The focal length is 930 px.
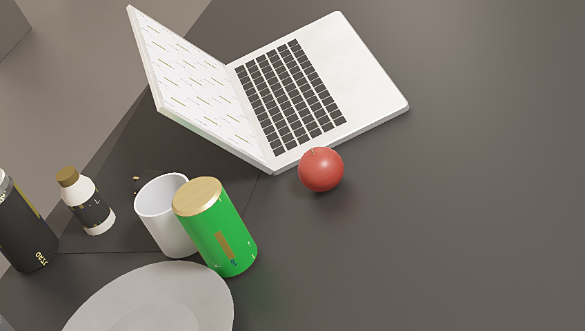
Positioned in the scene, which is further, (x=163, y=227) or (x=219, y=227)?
(x=163, y=227)

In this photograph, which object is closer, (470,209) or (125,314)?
(470,209)

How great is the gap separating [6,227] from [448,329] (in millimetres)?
622

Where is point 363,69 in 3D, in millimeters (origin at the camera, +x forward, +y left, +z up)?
(1366, -104, 141)

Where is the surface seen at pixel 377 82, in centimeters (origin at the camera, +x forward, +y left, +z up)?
(133.1, -12.2, 12.0)

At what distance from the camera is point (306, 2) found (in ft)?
5.233

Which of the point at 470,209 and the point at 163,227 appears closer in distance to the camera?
the point at 470,209

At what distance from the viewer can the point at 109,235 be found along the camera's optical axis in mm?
1313

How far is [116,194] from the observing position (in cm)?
137.9

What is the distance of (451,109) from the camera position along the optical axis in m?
1.246

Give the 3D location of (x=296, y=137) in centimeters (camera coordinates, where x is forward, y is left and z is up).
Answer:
(130.4, -0.6, 3.9)

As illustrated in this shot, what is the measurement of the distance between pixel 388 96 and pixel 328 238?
256 millimetres

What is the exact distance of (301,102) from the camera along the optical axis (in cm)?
136.0

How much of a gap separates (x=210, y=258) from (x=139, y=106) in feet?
1.579

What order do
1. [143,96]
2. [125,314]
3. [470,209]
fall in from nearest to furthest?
[470,209] → [125,314] → [143,96]

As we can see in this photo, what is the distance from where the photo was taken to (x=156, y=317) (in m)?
1.151

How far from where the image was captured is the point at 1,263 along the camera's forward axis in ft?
9.306

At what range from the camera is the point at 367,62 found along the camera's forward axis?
1.376 m

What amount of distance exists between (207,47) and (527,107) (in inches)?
24.46

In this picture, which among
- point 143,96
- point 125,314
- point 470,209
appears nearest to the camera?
point 470,209

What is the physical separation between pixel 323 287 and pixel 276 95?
1.306ft

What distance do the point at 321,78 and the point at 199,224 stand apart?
387 millimetres

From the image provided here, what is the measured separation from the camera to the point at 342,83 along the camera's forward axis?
4.460ft
